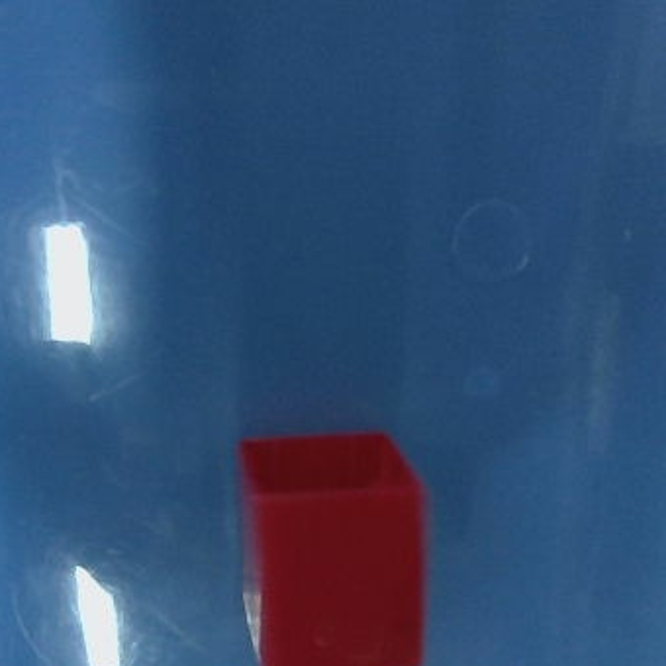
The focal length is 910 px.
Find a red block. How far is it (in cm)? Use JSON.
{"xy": [328, 584], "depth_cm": 15.9}
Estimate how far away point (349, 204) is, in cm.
17.3
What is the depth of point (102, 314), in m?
0.173
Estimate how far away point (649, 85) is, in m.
0.173
